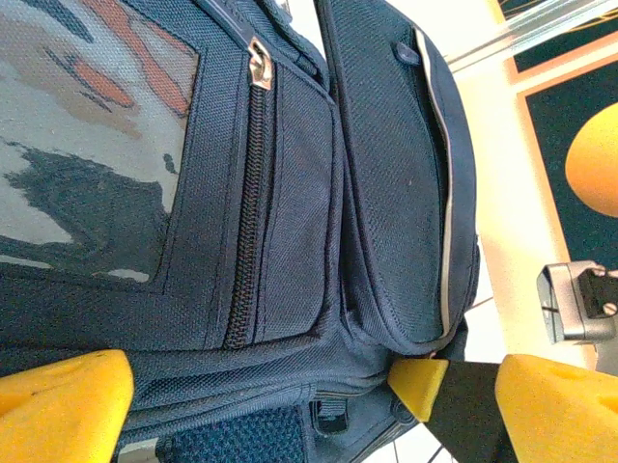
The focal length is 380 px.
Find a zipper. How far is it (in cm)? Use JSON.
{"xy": [261, 63], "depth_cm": 14.2}
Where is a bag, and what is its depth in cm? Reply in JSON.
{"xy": [237, 211], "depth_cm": 12.7}
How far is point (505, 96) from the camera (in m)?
0.660
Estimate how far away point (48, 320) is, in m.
0.086
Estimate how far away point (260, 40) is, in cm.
14.5
